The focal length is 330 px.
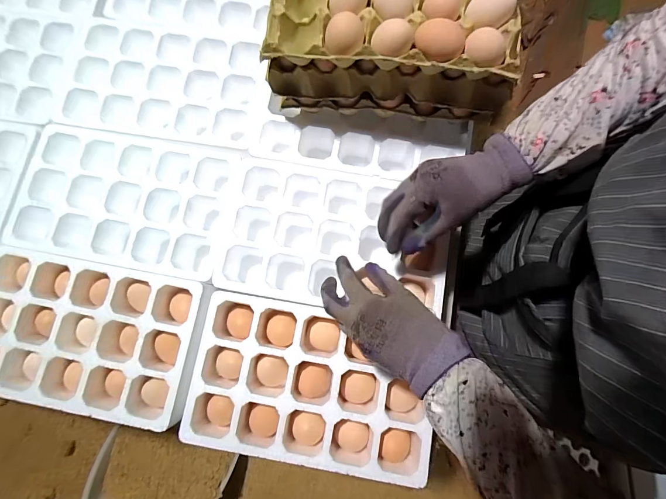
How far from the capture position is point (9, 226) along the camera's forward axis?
0.450m

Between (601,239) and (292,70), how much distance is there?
364 mm

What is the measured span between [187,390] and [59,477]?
1238 mm

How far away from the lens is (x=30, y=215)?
1.510ft

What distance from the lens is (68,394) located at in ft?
1.437

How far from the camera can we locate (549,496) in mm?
240

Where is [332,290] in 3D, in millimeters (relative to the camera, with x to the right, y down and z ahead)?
(0, 44, 365)

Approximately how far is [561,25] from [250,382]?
1.627 meters

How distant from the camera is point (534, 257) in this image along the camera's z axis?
1.146 feet

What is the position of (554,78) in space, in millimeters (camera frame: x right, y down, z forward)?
(864, -670, 1306)

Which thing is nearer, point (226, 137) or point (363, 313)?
point (363, 313)

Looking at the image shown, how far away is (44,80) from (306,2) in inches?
16.20

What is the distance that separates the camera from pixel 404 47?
358mm

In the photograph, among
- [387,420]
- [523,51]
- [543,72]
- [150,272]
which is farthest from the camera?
[523,51]

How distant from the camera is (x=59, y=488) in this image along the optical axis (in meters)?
1.150

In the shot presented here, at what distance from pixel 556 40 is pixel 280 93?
1.390 m

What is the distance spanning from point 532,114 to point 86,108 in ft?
1.894

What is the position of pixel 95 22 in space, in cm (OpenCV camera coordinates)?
(-36.5, -34.9, 51.4)

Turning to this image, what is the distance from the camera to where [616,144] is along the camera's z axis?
12.06 inches

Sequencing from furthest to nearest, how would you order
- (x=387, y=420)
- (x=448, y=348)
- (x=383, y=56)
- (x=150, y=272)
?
(x=150, y=272) > (x=387, y=420) > (x=383, y=56) > (x=448, y=348)

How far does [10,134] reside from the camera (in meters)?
0.486

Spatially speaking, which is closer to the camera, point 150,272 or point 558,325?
point 558,325
